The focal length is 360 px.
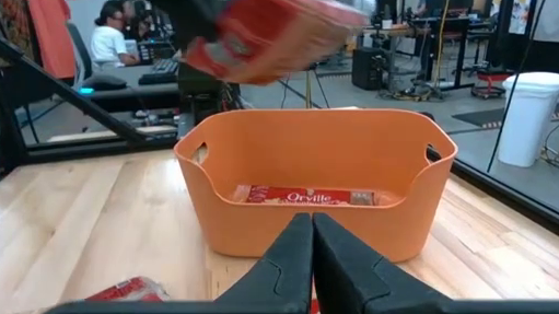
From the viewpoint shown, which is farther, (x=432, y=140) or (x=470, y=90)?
(x=470, y=90)

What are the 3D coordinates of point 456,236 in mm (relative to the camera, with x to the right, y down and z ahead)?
(203, 91, 399)

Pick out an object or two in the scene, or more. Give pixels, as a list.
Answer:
- basket (311, 200)

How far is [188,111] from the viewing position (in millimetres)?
732

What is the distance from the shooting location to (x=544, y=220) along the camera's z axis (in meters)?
0.41

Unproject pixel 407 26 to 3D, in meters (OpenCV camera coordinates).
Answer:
(1.332, -1.352, 3.675)

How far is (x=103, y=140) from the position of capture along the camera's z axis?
2.326 ft

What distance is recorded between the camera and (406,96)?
12.637 feet

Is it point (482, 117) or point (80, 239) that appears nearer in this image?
point (80, 239)

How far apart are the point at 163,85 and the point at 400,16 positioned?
11.515 feet

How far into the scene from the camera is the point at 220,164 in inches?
18.77

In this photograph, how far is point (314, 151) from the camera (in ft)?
1.61

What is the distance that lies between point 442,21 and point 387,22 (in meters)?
0.55

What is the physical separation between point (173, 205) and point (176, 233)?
0.07 metres

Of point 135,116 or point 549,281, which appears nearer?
point 549,281

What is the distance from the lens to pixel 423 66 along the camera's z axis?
150.32 inches

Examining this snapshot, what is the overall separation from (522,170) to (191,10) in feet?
8.62

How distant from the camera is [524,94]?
2.26 meters
